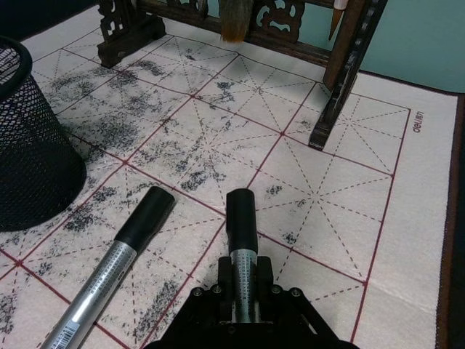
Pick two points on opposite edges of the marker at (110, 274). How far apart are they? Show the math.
Real size ≈ 1.6 cm
Opposite edges: (97, 266), (119, 280)
Size in the image = √((119 − 97)² + (280 − 266)²) = 26 px
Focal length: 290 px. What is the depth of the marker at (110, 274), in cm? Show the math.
Depth = focal length × real size ÷ size in the image = 290 × 1.6 ÷ 26 = 17.8 cm
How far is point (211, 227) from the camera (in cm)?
20.2
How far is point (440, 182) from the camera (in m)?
0.226
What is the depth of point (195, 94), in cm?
29.3
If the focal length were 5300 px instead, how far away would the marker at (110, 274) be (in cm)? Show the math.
Depth = focal length × real size ÷ size in the image = 5300 × 1.6 ÷ 26 = 326.2 cm
